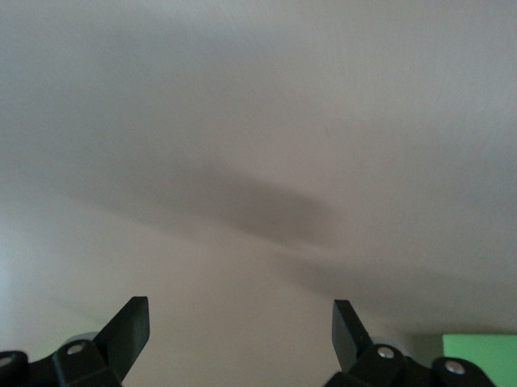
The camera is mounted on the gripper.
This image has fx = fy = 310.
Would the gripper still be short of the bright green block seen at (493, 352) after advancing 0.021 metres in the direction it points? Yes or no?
yes
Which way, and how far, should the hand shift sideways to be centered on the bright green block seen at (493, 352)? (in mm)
I'd say 166 millimetres to the right.
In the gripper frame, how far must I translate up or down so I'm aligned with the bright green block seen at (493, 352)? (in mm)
Move the gripper 47 millimetres down.
